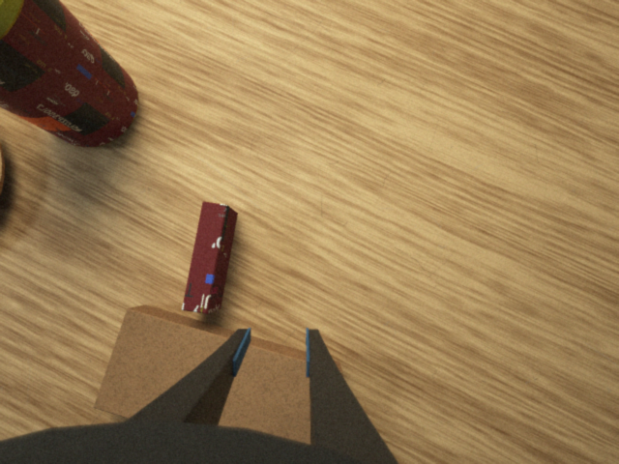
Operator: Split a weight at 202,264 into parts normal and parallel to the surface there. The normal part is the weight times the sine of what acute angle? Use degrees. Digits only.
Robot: 90
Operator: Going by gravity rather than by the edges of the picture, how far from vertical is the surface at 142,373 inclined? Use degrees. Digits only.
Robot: 90
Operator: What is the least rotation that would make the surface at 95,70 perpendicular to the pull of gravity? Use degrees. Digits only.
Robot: 90
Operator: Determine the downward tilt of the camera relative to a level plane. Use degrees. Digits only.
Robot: 83
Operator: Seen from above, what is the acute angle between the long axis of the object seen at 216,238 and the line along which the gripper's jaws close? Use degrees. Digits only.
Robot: 82
